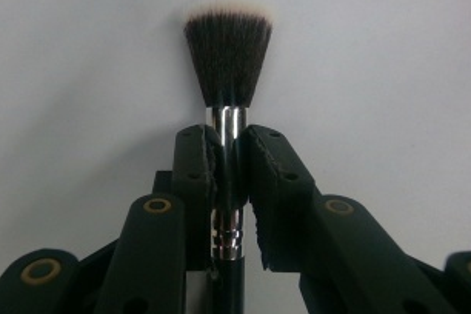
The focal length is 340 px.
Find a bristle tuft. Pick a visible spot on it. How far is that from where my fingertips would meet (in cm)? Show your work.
Where the fingertips would meet: at (227, 154), depth ≈ 11.4 cm
Bristle tuft: at (227, 28), depth ≈ 8.7 cm
Forward = object depth - fingertip depth = 8.7 - 11.4 = -2.7 cm
Right of the fingertips ≈ -0.2 cm
Down from the fingertips ≈ -3.5 cm
Total distance = sqrt(forward^2 + right^2 + down^2) = sqrt((-2.7)^2 + (-0.2)^2 + (-3.5)^2) = 4.4 cm
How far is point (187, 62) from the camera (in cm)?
12.0
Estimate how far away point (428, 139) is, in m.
0.128
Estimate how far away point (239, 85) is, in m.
0.092
